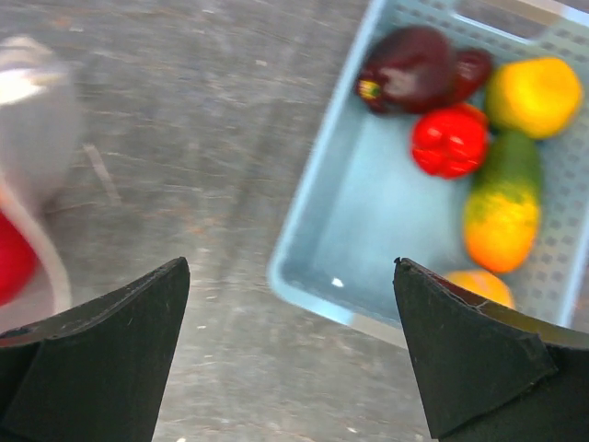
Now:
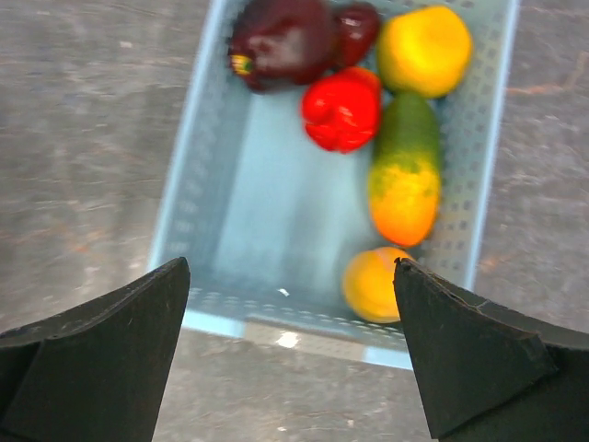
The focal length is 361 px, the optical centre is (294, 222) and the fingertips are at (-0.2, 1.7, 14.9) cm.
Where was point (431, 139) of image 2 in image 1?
[535, 175]
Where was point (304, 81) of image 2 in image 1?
[418, 111]
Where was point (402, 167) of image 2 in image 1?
[506, 196]
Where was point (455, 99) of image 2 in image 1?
[555, 143]
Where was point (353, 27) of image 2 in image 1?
[467, 69]
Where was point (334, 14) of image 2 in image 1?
[456, 56]
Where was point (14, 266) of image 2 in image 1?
[139, 237]
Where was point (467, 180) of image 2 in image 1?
[568, 218]
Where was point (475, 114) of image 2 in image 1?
[580, 158]
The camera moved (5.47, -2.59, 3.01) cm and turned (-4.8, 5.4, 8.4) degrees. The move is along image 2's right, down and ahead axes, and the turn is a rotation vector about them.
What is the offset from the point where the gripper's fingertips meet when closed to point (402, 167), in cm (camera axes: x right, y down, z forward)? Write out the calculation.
Same point in image 1: (506, 196)
Lens distortion: small
With the camera's turn undone = (506, 196) rotated by (4.8, -5.4, -8.4) degrees = (457, 140)
Shift in x = 457 - 402 = 55 px
Pixels from centre = 457 - 294 = 163 px
Depth = (focal length · move right - pixels from centre · move ahead) / shift = (361 · 5.47 - 163 · 3.01) / 55 = (1974.67 - 490.63) / 55 = 1484.04 / 55 = 27.0 cm
Right of the camera = (x - centre x) · depth / focal length = (402 - 294) · 27.0 / 361 = 8.1 cm
Down from the camera = (y - centre y) · depth / focal length = (167 - 222) · 27.0 / 361 = -4.1 cm
Offset = (right, down, depth) - fingertips = (8.1, -4.1, 27.0) - (-0.2, 1.7, 14.9) = (8.3, -5.8, 12.1) cm
If I closed now, would that point be between the fingertips? no
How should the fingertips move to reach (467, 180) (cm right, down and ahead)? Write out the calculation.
Same point in image 1: (568, 218)
Lens distortion: small
With the camera's turn undone = (568, 218) rotated by (4.8, -5.4, -8.4) degrees = (515, 153)
Shift in x = 515 - 467 = 48 px
Pixels from centre = 515 - 294 = 221 px
Depth = (focal length · move right - pixels from centre · move ahead) / shift = (361 · 5.47 - 221 · 3.01) / 48 = (1974.67 - 665.21) / 48 = 1309.46 / 48 = 27.3 cm
Right of the camera ≈ 13.3 cm
Down from the camera ≈ -3.1 cm
Offset = (right, down, depth) - fingertips = (13.3, -3.1, 27.3) - (-0.2, 1.7, 14.9) = (13.5, -4.8, 12.4) cm
If I closed now, would that point be between the fingertips? no
